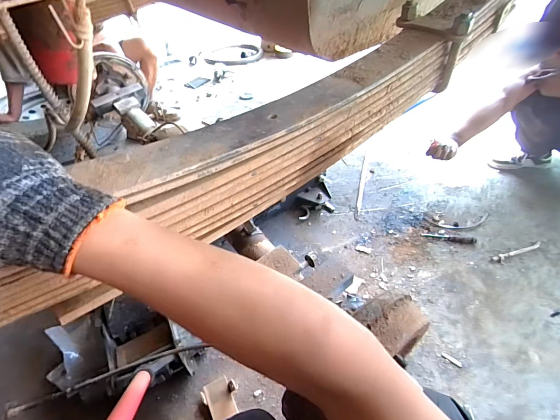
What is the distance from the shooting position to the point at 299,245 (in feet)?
4.112

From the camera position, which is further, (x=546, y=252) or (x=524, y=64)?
(x=546, y=252)

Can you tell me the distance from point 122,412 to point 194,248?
0.430m

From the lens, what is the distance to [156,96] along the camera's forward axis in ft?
7.381

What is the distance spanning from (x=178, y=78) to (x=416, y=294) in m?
2.274

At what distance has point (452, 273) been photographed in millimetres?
1168

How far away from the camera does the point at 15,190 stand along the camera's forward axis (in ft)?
0.603

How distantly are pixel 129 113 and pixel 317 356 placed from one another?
1236mm

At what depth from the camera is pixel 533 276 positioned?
1183 mm

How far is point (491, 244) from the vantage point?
1337 mm

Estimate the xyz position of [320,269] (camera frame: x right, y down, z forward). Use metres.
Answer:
(0.087, 0.128, 0.687)

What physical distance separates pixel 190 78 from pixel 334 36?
223.4 cm

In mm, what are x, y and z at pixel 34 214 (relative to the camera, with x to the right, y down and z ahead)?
(-139, 3, 181)

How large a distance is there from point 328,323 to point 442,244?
4.131 feet

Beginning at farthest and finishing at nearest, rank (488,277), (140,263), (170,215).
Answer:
(488,277), (170,215), (140,263)

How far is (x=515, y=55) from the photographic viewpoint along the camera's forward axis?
3.971ft

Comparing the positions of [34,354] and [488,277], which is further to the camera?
[488,277]

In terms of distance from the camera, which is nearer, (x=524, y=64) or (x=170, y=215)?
(x=170, y=215)

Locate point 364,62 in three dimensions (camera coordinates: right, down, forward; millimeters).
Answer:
(114, -200, 431)

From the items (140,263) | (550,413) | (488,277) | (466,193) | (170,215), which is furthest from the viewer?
(466,193)

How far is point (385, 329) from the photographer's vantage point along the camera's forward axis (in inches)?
19.02

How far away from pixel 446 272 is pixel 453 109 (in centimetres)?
72.0

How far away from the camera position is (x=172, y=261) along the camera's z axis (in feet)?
0.653
